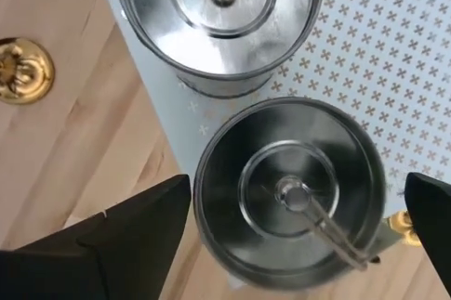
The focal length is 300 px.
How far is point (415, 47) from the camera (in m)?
0.218
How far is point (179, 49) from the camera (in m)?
0.117
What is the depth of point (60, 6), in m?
0.309
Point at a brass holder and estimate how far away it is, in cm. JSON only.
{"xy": [16, 67], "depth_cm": 29.3}
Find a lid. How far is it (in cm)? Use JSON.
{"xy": [220, 17], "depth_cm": 11.7}
